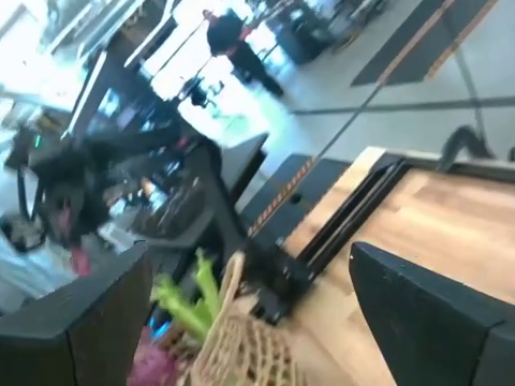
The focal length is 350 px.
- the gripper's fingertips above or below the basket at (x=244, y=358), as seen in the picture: above
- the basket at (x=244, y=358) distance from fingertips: 40.6 centimeters
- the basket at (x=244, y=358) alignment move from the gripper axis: right 1.6 centimeters / down 31.1 centimeters
